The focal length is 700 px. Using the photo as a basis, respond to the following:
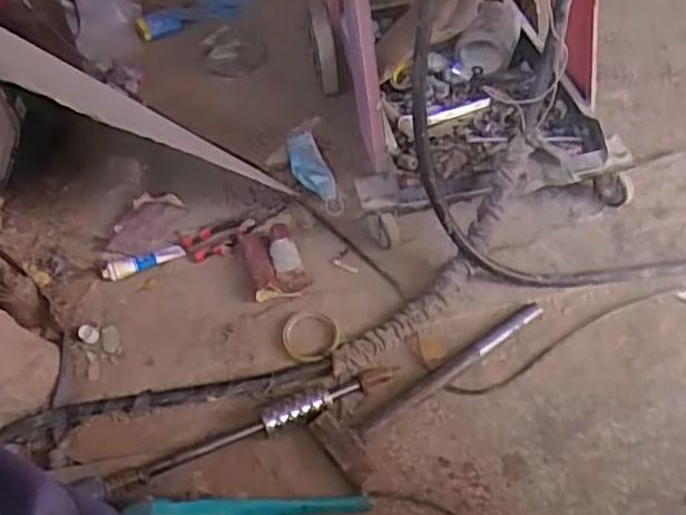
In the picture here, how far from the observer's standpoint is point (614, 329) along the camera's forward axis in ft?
3.475

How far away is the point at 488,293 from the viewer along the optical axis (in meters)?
1.101

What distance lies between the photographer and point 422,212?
124.8 cm

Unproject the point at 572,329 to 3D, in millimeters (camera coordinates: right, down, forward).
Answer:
(361, 113, 1099)

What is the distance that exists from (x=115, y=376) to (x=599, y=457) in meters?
0.714

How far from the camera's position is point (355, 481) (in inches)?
35.79

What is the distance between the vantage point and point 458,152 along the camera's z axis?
1134 mm

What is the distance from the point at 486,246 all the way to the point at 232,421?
472mm

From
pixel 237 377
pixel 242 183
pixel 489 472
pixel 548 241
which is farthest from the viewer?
pixel 242 183

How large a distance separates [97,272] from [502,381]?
71.7cm

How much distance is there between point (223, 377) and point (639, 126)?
956 mm

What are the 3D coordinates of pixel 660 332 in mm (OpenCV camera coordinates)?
(476, 113, 1052)

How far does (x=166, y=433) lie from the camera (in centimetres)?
101.6

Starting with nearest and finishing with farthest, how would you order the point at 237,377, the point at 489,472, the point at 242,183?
the point at 489,472, the point at 237,377, the point at 242,183

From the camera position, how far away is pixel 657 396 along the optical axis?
3.261ft

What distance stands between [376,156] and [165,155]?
49.5 centimetres

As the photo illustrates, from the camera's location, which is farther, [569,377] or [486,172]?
[486,172]

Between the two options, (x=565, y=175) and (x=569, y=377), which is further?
(x=565, y=175)

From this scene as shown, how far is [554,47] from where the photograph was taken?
938mm

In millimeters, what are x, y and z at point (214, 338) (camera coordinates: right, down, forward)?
(-201, 126, 1082)

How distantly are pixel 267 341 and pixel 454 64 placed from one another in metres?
0.615

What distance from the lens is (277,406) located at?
0.981 meters

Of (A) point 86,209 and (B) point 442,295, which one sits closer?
(B) point 442,295
